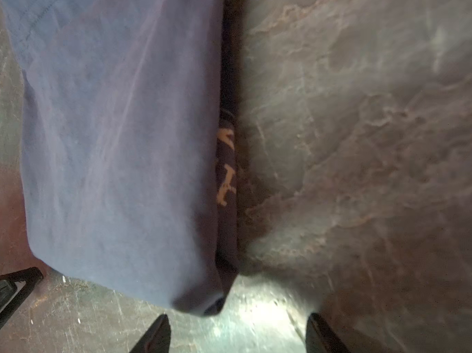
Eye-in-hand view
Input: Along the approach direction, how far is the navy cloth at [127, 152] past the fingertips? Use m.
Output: About 0.047 m along the axis.
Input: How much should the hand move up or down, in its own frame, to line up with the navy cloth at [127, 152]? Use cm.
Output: Go 5.5 cm up.
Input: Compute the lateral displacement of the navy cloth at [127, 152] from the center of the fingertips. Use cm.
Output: Looks like 5.0 cm left.
